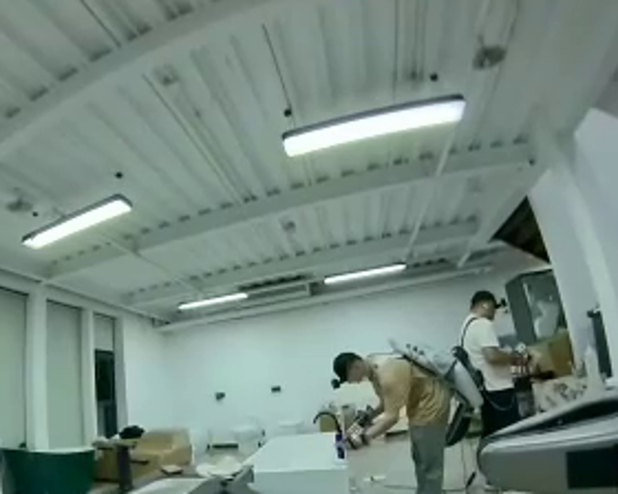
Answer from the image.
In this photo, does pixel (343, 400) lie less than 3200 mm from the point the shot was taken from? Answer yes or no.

No

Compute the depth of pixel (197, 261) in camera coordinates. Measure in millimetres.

4215 mm

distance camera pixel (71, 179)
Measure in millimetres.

2254 mm

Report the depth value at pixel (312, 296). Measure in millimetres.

4928 mm

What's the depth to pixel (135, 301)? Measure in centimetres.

453.7 cm

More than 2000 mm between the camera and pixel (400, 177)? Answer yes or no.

Yes

